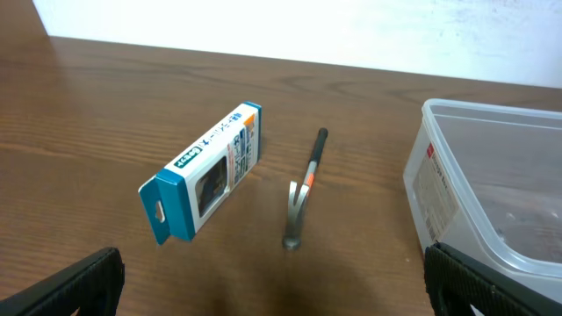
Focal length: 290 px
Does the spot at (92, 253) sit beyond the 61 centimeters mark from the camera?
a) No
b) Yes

a

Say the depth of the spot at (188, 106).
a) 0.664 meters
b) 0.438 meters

b

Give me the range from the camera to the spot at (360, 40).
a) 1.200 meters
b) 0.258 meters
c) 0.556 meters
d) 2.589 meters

c

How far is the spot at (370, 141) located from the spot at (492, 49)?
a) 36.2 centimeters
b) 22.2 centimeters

a

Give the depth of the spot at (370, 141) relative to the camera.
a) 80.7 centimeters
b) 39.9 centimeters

b

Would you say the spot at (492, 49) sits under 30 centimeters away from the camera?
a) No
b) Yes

a

